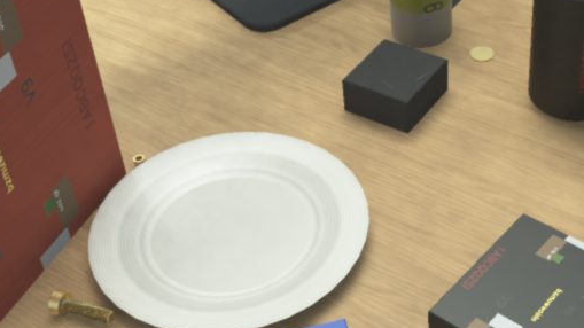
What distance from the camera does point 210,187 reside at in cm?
90.1

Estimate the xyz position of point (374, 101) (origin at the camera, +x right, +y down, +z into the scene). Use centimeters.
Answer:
(7.2, -5.4, 93.2)

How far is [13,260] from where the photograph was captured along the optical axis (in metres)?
0.81

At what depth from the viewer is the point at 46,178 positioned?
2.715 ft

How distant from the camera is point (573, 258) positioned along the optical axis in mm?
732

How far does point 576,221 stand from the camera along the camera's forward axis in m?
0.83

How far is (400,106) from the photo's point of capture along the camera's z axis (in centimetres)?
91.6

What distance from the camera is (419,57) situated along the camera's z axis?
37.54 inches

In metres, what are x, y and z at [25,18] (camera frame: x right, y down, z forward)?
(-0.186, -0.102, 0.761)

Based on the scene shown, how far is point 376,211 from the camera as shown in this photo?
34.10 inches

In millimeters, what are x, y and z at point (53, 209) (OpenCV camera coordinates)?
(-184, 35, 845)

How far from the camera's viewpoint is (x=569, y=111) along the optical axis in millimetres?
910
